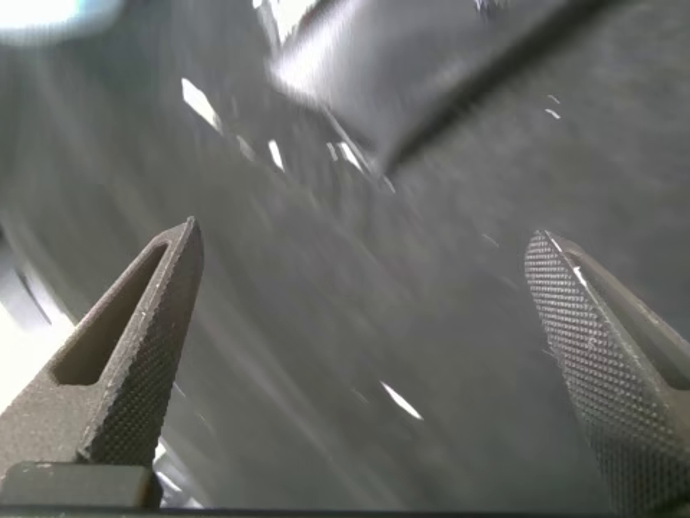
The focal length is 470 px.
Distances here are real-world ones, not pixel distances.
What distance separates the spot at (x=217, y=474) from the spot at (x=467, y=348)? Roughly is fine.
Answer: 21 cm
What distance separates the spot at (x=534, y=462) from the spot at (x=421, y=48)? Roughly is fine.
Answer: 19 cm
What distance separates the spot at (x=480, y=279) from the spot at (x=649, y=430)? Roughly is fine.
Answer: 14 cm
